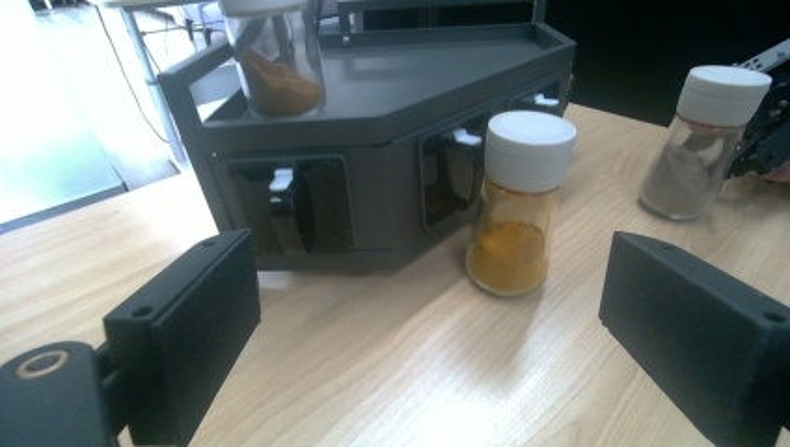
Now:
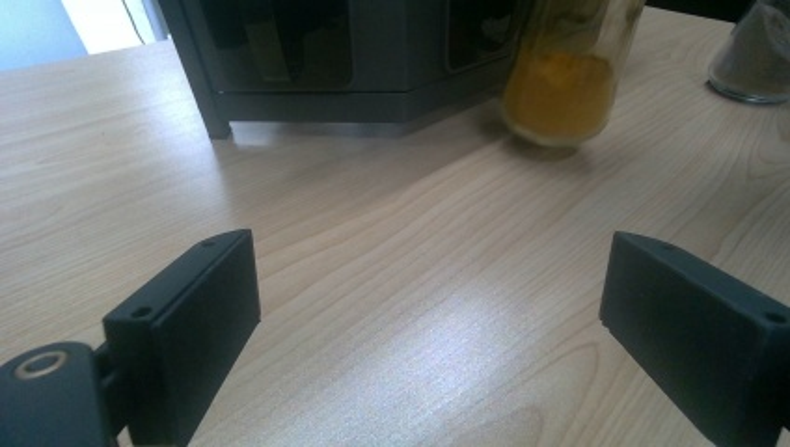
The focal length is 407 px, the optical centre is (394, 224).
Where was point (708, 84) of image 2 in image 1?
[640, 201]
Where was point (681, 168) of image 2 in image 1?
hidden
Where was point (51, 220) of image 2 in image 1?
hidden
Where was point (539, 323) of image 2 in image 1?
out of view
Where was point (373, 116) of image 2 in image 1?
[370, 267]
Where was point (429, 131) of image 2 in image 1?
[415, 266]
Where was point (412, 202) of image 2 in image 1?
[404, 341]
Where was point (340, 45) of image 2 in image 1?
[342, 223]
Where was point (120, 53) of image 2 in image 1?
[152, 191]
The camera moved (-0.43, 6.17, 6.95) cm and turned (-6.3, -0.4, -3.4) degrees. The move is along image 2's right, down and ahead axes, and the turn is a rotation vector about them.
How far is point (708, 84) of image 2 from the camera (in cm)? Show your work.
In image 1: (640, 201)
Lens distortion: small
With the camera's turn undone = (640, 201) rotated by (6.3, 0.4, 3.4) degrees = (649, 171)
Shift in y = 171 - 84 = 87 px
Pixels from centre = 171 - 224 = -53 px
Depth = (focal length × move down - pixels from centre × move ahead) / shift = (407 × 6.17 - (-53) × 6.95) / 87 = (2511.19 - (-368.35)) / 87 = 2879.54 / 87 = 33.1 cm
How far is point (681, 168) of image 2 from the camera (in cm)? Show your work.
In image 1: hidden, so can't triangulate
Estimated depth ≈ 23.8 cm
